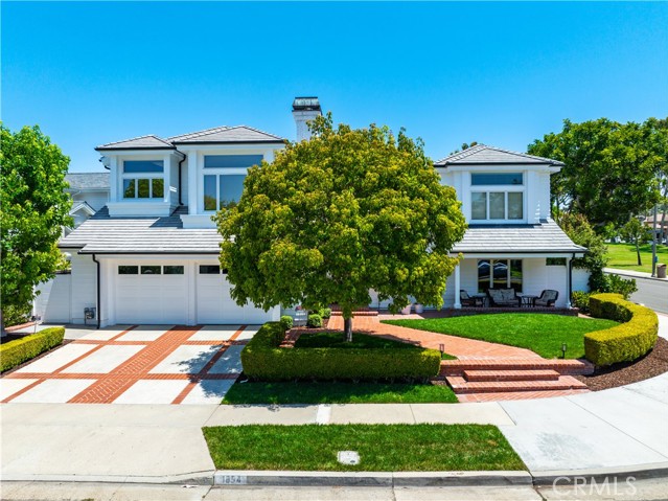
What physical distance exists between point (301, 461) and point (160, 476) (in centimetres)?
225

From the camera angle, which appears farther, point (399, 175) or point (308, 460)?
point (399, 175)

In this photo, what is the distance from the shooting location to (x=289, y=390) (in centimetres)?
934

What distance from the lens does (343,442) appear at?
688 centimetres

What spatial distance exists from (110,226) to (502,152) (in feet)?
62.1

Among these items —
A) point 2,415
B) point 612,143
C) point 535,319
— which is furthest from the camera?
point 612,143

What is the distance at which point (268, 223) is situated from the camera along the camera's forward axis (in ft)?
31.1

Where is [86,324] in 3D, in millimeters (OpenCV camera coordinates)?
(-10317, 3087, 15835)

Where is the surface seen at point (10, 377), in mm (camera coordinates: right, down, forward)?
(-8948, 3501, 10536)

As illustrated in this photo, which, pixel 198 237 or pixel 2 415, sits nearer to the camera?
pixel 2 415

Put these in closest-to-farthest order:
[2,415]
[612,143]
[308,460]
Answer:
[308,460] < [2,415] < [612,143]

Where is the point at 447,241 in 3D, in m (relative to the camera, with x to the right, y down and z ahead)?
(3.10, -0.26, 10.35)

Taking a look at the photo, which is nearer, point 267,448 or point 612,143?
point 267,448

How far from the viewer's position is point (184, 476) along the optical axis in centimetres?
606

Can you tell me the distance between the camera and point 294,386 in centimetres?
957

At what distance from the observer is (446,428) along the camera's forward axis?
7.37 metres

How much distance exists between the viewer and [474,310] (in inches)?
668

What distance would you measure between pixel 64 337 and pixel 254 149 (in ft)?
33.5

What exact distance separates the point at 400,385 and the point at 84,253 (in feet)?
43.4

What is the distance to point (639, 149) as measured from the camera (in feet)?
111

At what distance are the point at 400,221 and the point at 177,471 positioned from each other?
6696 millimetres

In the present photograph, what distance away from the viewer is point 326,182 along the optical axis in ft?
31.8

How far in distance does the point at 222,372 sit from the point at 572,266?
16.8 metres
